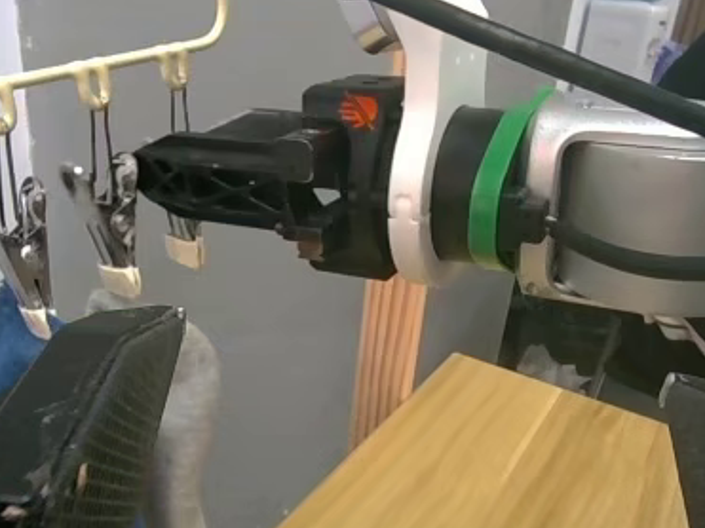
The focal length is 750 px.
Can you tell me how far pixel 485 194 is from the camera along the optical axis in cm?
20.6

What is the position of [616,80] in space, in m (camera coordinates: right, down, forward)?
(0.059, -0.041, 0.169)

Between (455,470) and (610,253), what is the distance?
1.182ft

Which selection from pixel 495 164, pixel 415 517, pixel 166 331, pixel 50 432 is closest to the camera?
pixel 50 432

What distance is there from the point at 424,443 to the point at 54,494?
0.511 m

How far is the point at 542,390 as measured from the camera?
611 millimetres

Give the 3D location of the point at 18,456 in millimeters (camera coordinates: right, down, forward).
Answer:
(-29, 17, 64)

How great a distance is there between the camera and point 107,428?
0.072 metres

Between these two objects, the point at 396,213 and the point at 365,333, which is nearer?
the point at 396,213

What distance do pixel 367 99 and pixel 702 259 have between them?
0.335 ft

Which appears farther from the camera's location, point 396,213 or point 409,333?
point 409,333

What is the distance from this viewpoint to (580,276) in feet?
0.687

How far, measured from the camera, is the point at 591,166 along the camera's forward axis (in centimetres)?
19.9

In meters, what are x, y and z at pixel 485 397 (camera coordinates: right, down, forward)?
(0.110, 0.111, 0.610)

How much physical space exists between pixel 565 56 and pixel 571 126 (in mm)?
32

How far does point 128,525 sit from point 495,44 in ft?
0.442

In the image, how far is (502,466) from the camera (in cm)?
52.6

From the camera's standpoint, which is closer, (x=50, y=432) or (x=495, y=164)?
(x=50, y=432)

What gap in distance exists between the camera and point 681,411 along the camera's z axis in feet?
0.336

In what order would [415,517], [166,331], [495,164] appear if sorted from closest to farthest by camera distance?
[166,331] → [495,164] → [415,517]

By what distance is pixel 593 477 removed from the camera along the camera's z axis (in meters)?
0.508

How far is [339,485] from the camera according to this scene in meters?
0.506

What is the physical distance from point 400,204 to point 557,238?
0.045 meters
